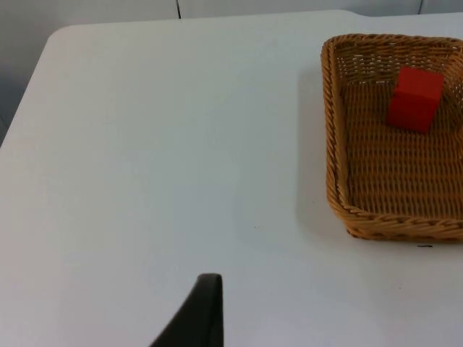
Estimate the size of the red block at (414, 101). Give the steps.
Actual span ≈ 6.8 cm
Edges: (407, 129), (423, 70)
Apparent span = √((423 − 407)² + (129 − 70)²) = 61 px
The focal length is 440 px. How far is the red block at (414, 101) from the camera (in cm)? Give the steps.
Distance from the camera = focal length × actual span / apparent span = 440 × 6.8 / 61 = 49.0 cm
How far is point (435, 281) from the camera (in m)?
0.418
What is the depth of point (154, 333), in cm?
40.0
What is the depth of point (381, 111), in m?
0.549
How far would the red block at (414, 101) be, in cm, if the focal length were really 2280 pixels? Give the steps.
Distance from the camera = focal length × actual span / apparent span = 2280 × 6.8 / 61 = 254.2 cm
